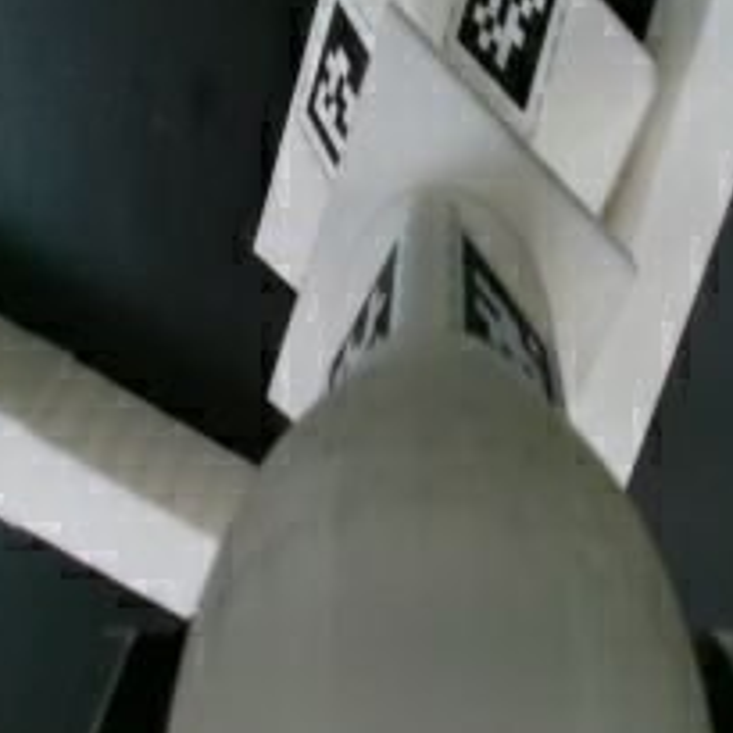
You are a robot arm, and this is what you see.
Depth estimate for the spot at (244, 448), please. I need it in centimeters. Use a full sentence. The spot at (244, 448) lies at roughly 20.5 cm from the camera.
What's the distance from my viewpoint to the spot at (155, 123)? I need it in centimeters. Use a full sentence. The z-distance from the camera to the spot at (155, 123) is 18.0 cm.
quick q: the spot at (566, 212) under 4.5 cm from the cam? Nope
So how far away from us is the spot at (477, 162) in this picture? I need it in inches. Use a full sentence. The distance between the lens and the spot at (477, 162) is 4.5 in.
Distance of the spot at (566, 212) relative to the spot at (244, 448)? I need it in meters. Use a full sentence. The real-world distance between the spot at (244, 448) and the spot at (566, 212) is approximately 0.129 m.
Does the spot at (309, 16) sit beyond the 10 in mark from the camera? Nope
